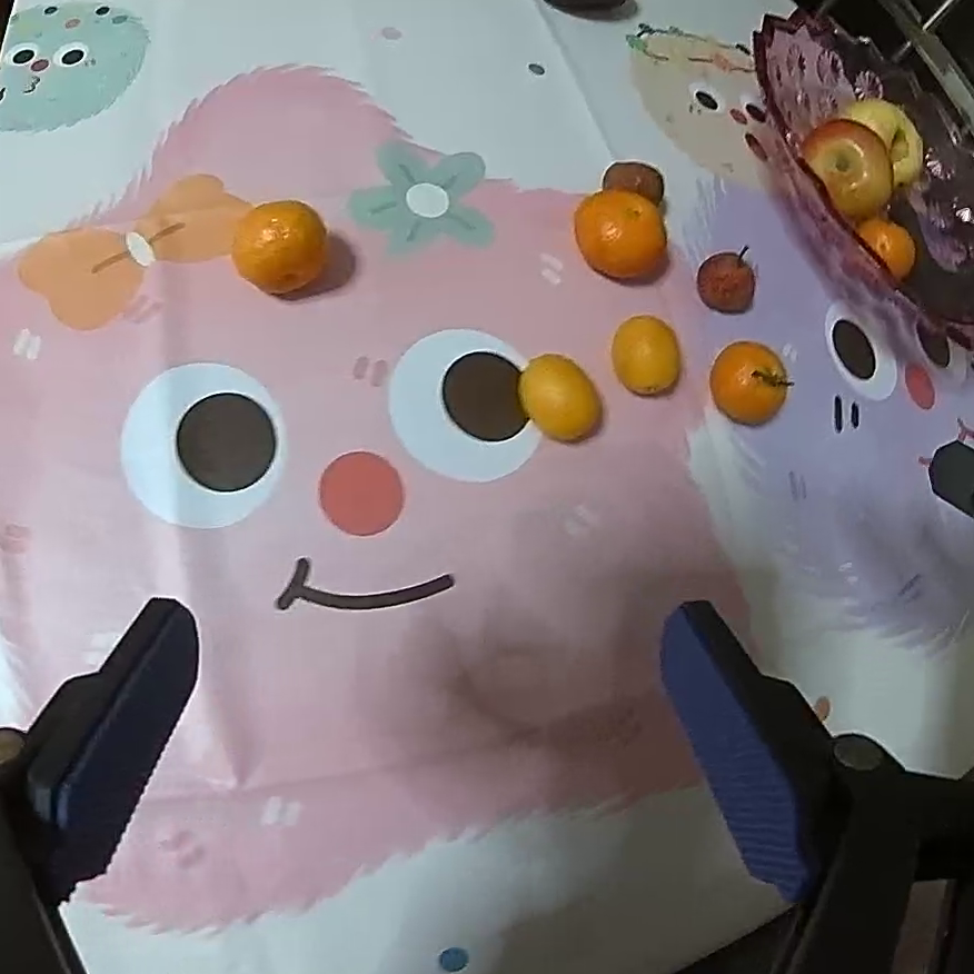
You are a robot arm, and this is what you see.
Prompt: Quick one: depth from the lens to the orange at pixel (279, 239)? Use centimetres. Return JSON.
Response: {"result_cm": 26.2}

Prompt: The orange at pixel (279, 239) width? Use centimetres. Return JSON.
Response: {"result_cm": 3.9}

